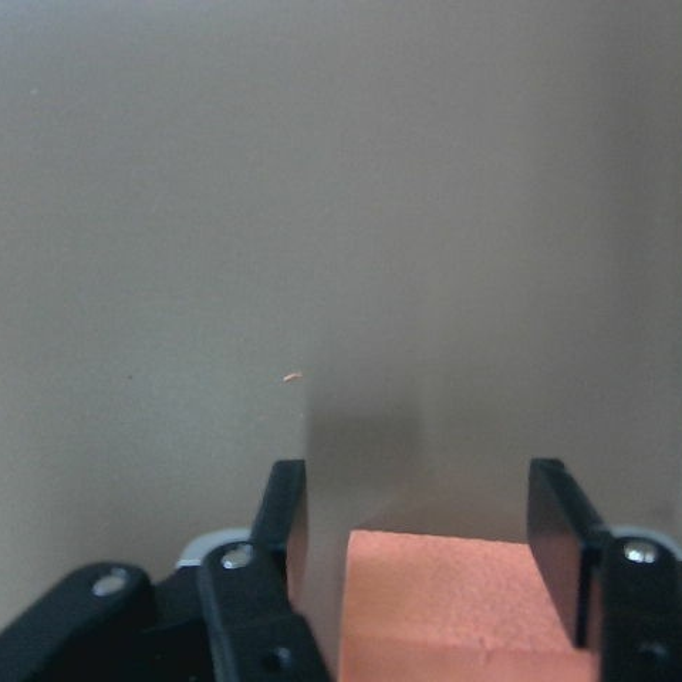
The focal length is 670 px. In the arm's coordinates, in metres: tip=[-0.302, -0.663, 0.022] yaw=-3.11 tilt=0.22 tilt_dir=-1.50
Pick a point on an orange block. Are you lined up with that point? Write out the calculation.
Orange block: at (452, 605)
Going straight down, the gripper lands at: (416, 481)
Error right in the picture ~ 0.006 m
Error up in the picture ~ -0.014 m
Picture right, in the arm's axes = (cos(yaw), sin(yaw)) = (cos(-3.11), sin(-3.11)) = (-1.000, -0.032)
Picture up, in the arm's axes = (-sin(yaw), cos(yaw)) = (0.032, -1.000)
Move = error right * picture right + error up * picture up = 0.006 * (-1.000, -0.032) + (-0.014) * (0.032, -1.000) = (-0.006, 0.014) m
Target = tip + move = (-0.302, -0.663) + (-0.006, 0.014) = (-0.308, -0.649) m
Length of the move = sqrt((-0.006)**2 + 0.014**2) = 0.015 m
Lined up (within 0.02 m)? 0.015 < 0.02, so yes
